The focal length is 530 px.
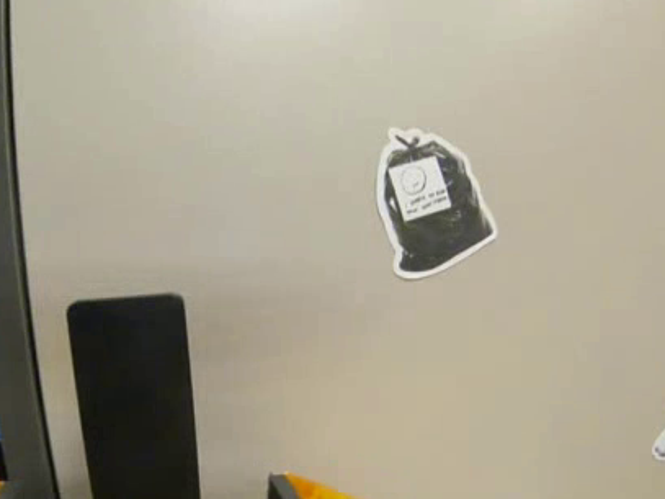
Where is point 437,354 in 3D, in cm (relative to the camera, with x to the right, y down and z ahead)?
(4.0, 4.3, 19.4)

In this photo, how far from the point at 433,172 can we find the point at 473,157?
2.0cm

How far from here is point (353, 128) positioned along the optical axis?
0.181 m

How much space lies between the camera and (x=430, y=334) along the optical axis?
0.631 feet

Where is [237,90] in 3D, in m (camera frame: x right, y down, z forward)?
(-0.028, -0.060, 0.167)

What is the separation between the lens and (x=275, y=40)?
17.2 cm

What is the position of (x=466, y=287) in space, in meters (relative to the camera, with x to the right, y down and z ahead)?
(0.051, 0.015, 0.197)

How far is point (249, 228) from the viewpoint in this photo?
0.552ft

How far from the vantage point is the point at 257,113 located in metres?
0.169

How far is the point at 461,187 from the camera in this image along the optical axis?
0.196m

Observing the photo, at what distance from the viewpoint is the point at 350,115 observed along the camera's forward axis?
0.181m

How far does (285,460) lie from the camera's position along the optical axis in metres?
0.174

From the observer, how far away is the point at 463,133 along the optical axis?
19.7 centimetres
